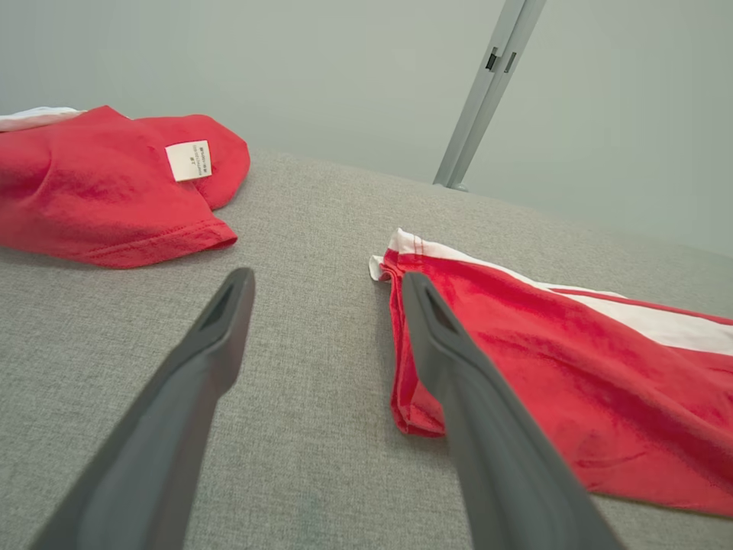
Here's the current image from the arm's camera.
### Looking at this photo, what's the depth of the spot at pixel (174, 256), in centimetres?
21.7 centimetres, roughly.

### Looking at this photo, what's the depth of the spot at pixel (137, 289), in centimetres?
20.0 centimetres, roughly.

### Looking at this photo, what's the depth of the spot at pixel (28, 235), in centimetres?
17.4 centimetres, roughly.

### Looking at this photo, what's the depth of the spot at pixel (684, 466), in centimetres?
19.8 centimetres, roughly.

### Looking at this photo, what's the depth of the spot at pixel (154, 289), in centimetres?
20.4 centimetres, roughly.

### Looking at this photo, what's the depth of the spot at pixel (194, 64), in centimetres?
58.6 centimetres, roughly.

